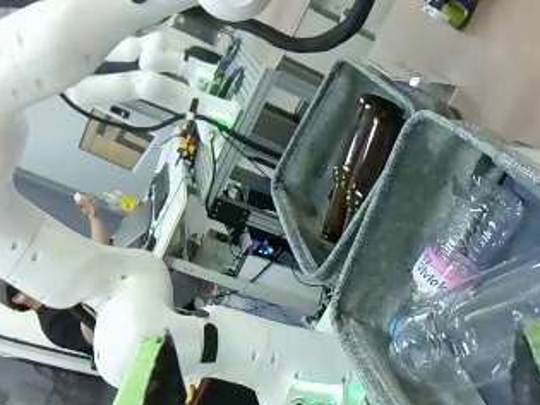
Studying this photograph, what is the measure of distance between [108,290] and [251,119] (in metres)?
1.433

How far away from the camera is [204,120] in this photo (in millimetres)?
2270

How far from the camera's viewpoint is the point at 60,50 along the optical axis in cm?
63.9

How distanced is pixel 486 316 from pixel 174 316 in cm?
48.1

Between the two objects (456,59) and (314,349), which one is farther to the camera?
(314,349)

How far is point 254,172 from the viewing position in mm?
2383

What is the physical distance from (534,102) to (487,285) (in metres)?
0.182

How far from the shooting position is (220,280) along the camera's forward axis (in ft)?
8.021

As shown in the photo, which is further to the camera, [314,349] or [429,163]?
[314,349]

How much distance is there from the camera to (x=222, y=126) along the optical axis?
219.1cm

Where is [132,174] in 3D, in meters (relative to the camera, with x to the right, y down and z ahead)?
(-0.762, -0.152, 3.396)

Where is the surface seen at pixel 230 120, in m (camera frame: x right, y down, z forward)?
(-0.142, -0.288, 2.196)

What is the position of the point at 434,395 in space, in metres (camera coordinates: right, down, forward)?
(0.138, 0.166, 0.503)

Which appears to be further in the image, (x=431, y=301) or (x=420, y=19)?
(x=420, y=19)

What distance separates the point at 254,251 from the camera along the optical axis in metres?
2.643

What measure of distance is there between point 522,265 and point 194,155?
7.133 feet

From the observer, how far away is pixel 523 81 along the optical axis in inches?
22.52

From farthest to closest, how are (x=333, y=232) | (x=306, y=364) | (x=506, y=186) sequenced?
1. (x=306, y=364)
2. (x=333, y=232)
3. (x=506, y=186)

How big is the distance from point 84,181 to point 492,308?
5.386m

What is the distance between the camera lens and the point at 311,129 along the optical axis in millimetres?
884

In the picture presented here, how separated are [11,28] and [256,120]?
1.627 m

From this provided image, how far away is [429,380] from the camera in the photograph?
0.524 m

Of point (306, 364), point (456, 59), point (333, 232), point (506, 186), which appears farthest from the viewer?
point (306, 364)
